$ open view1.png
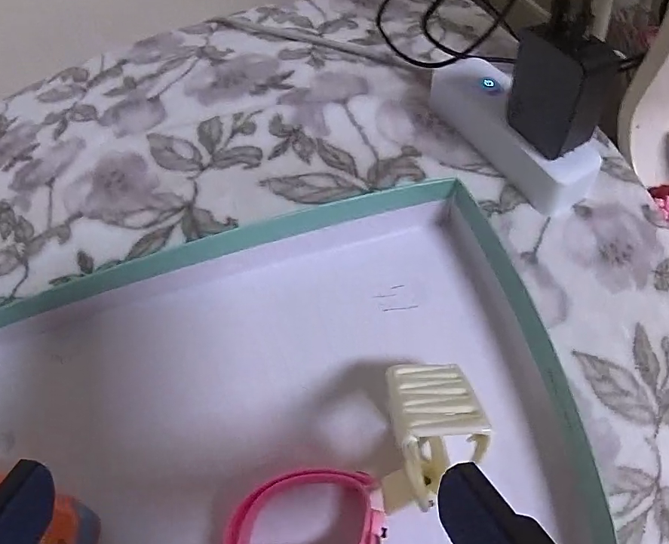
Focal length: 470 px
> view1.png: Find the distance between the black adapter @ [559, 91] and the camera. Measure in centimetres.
Depth: 19.9 centimetres.
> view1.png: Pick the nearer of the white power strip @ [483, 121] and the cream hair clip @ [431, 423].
The cream hair clip is closer.
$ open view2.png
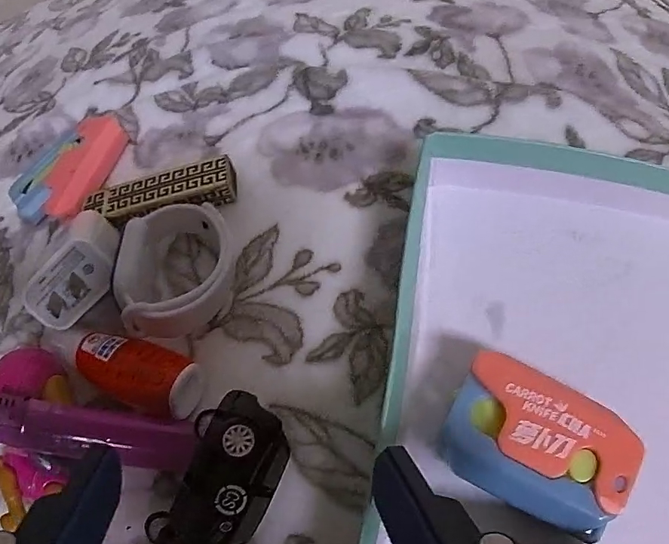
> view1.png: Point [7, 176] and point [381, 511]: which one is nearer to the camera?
Point [381, 511].
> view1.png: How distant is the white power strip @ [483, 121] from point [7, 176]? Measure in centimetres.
Close to 35.0 centimetres.
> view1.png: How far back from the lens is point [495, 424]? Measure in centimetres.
I'd say 18.6 centimetres.
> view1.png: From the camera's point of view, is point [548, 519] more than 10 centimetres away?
yes
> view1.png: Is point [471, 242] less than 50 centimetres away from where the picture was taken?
yes
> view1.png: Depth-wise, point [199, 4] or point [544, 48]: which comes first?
Point [544, 48].
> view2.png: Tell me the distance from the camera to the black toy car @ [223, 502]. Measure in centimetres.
12.3 centimetres.
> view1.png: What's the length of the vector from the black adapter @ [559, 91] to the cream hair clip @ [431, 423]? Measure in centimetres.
My estimate is 17.1 centimetres.
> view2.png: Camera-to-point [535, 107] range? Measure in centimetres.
22.0 centimetres, roughly.
